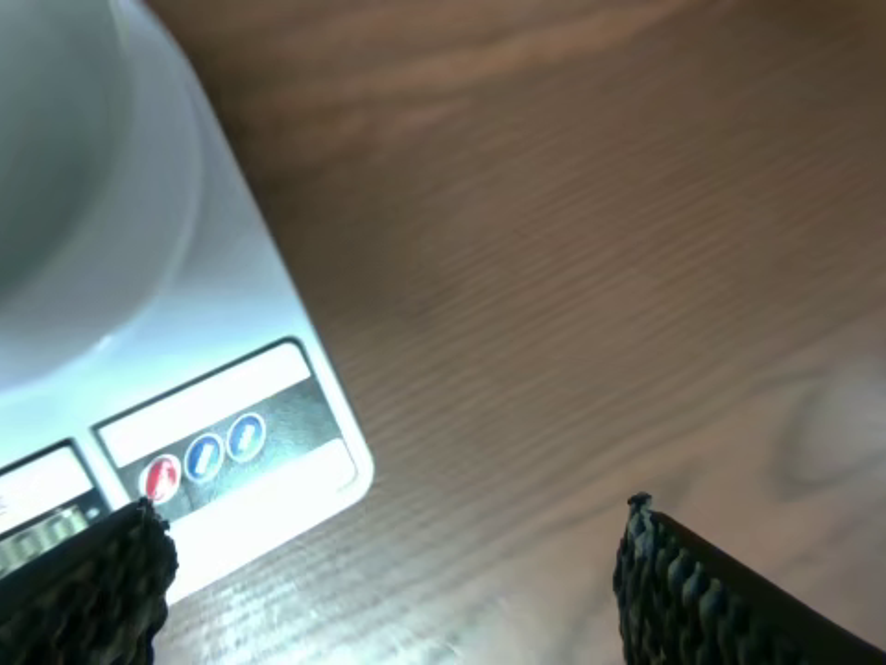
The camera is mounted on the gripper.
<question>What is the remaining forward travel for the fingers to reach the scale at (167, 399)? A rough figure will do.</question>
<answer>about 0.08 meters</answer>
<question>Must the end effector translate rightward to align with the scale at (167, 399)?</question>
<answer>no</answer>
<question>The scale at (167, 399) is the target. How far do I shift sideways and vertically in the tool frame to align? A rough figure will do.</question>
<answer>left by 0.07 meters, down by 0.03 meters</answer>
